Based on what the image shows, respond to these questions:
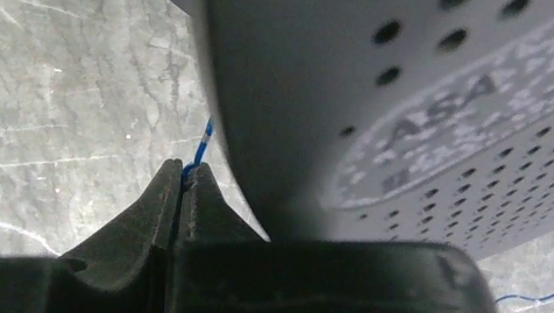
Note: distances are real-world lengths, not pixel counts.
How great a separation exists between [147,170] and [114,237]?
0.228 meters

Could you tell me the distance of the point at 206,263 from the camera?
3.4 cm

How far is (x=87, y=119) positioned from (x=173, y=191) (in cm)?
19.3

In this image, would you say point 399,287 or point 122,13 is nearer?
point 399,287

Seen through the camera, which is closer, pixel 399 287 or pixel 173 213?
pixel 399 287

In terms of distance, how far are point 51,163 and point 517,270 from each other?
351 mm

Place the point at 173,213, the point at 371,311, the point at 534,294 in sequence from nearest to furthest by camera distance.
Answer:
the point at 371,311 < the point at 173,213 < the point at 534,294

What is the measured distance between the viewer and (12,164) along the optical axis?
0.931ft

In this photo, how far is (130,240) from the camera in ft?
0.280

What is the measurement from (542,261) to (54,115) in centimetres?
37.3

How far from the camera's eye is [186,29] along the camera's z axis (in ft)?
0.903

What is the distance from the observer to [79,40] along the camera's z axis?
262mm

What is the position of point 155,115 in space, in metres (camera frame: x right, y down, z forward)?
(-0.072, -0.024, 0.293)

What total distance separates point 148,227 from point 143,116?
211mm

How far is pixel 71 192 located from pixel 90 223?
2.5cm

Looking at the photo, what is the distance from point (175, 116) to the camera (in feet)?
0.972

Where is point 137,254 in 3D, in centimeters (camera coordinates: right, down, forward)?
(-2.2, 1.5, 7.9)

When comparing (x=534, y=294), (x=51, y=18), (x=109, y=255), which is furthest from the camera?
(x=534, y=294)

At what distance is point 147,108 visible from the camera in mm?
290

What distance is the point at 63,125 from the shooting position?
11.08 inches

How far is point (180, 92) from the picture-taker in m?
0.291

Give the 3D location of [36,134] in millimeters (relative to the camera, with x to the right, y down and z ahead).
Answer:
(-141, -12, 280)

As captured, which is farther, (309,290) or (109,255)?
(109,255)
